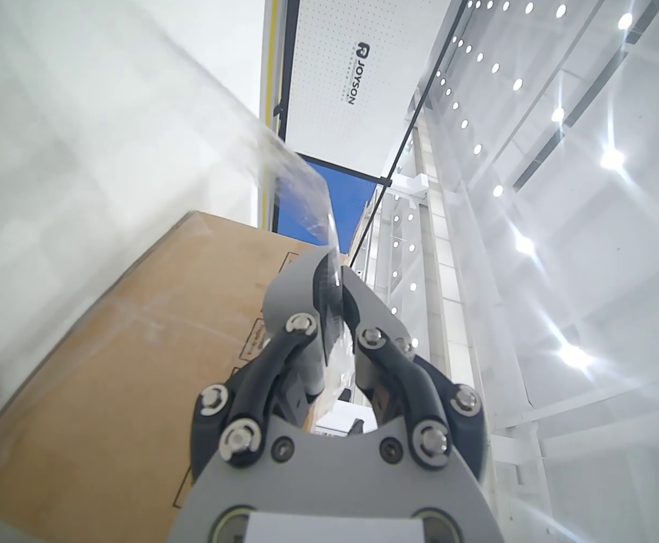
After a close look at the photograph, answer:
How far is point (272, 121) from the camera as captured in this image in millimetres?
2209

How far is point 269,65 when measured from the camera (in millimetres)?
1802

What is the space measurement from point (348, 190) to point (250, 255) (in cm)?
248.2

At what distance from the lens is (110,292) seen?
0.17 m

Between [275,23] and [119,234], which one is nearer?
[119,234]

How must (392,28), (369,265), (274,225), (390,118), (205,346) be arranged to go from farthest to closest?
(369,265) > (274,225) > (390,118) > (392,28) > (205,346)

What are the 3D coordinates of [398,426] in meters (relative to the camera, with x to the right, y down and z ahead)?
(0.018, 0.040, 0.066)

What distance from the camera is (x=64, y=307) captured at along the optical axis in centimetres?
15.0

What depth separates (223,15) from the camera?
0.20m

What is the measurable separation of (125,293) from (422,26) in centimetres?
225.8

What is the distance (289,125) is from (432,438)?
2560 millimetres

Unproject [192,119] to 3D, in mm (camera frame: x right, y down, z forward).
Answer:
(-117, -130, 216)

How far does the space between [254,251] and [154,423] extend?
0.435ft

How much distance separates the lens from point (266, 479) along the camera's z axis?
5.8cm

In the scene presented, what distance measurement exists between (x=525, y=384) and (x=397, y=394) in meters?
6.97

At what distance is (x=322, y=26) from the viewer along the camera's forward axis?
5.495 ft

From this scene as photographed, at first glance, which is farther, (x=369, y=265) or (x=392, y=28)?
(x=369, y=265)

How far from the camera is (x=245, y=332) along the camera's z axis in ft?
0.57

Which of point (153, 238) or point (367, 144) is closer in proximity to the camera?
point (153, 238)

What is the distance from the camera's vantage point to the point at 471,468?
0.196 feet

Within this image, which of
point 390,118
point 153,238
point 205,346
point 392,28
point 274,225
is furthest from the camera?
point 274,225

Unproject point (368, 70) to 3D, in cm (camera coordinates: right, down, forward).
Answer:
(28.2, -147.0, 180.9)

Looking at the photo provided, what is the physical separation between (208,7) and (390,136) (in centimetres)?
222.0
